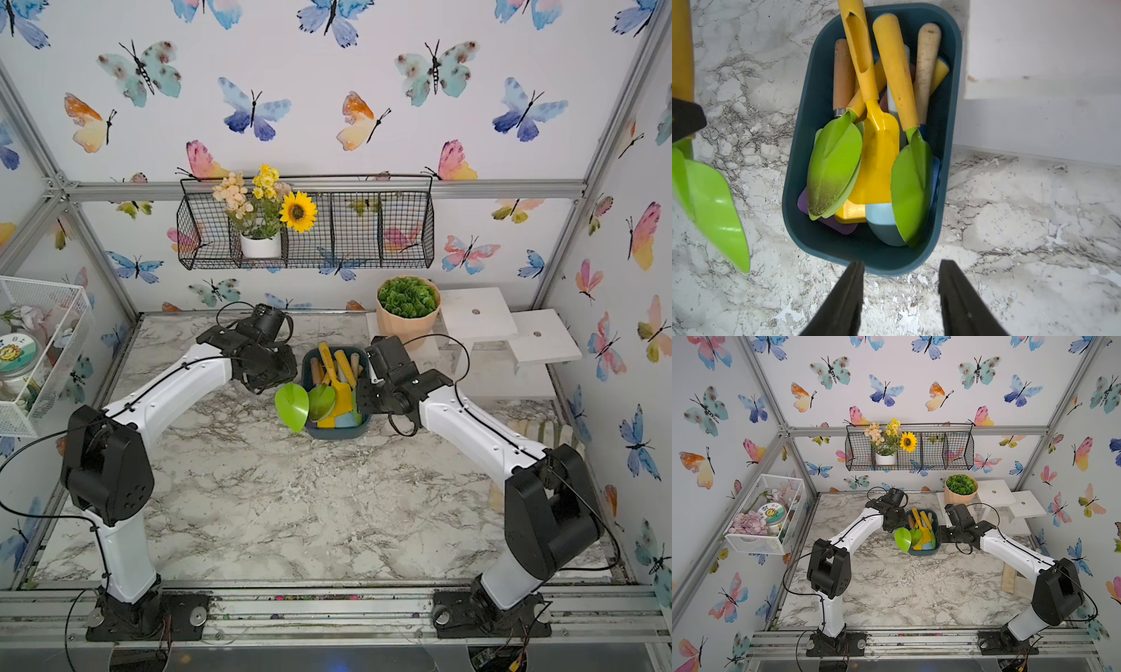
which way to nudge the arm for the yellow trowel at <878, 156>, left or right left
which way to nudge the arm for the storage box at <801, 156>, left or right left
Depth estimate for the storage box at <801, 156>, please. Use centimetres. approximately 21.7 centimetres
